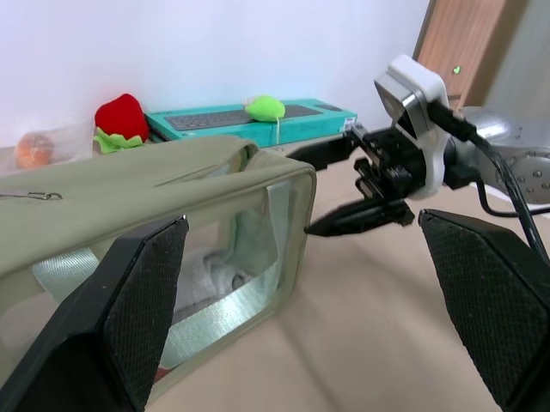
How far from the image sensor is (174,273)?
0.09 m

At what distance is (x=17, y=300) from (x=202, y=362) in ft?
0.50

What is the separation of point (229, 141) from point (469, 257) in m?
0.23

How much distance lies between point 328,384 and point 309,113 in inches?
25.80

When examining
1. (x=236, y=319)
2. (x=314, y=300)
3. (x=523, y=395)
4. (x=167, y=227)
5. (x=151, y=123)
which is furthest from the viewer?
(x=151, y=123)

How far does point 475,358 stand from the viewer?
0.242 ft

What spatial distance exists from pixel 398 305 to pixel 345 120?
59.2 cm

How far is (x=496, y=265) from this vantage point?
0.225ft

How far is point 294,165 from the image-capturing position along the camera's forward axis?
0.803ft

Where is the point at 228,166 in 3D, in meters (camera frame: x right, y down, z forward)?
(-0.036, -0.031, 0.256)

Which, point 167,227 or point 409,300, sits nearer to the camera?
point 167,227

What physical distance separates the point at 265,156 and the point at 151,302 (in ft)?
0.66

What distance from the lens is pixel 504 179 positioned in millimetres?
232

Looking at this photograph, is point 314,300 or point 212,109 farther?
point 212,109

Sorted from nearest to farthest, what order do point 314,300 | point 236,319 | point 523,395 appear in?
point 523,395
point 236,319
point 314,300

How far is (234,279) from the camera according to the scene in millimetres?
279

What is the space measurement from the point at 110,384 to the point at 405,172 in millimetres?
253

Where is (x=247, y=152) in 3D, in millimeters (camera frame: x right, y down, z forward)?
(-23, -44, 275)

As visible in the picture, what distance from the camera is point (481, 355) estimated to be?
2.84 inches

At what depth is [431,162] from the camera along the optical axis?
10.29 inches

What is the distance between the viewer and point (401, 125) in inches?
10.04

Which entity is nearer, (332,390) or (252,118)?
(332,390)

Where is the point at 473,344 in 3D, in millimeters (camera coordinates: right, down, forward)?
(44, 31, 75)
